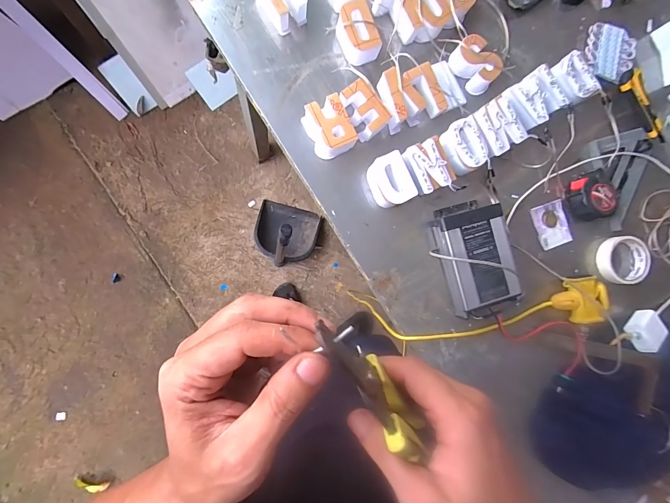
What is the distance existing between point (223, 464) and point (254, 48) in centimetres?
63.2

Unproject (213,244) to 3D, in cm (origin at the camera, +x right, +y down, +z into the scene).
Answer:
(-47.8, -2.8, 132.7)

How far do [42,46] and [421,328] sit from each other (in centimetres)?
145.0

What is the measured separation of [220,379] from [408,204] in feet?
1.747

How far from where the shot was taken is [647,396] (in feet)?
2.099

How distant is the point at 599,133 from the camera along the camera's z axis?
2.266 ft

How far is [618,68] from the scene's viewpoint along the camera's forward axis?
2.325ft

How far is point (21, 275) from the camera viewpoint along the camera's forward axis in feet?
3.946

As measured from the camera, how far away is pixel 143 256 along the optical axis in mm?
1287

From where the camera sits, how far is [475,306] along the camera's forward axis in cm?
58.3

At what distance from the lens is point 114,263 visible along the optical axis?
4.163 feet

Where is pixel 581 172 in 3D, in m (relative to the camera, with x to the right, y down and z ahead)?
(0.493, -0.158, 0.693)

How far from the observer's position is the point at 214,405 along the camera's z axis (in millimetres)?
172

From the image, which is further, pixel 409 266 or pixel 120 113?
pixel 120 113

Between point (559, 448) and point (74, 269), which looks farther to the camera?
point (74, 269)

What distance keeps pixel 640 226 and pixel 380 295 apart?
0.593m

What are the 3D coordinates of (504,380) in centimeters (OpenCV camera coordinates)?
(31.3, 23.8, 63.6)

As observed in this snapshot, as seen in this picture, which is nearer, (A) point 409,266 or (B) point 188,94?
(A) point 409,266

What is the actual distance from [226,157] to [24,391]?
44.24 inches

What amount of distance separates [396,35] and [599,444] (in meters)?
0.826

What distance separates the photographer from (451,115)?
0.644 meters
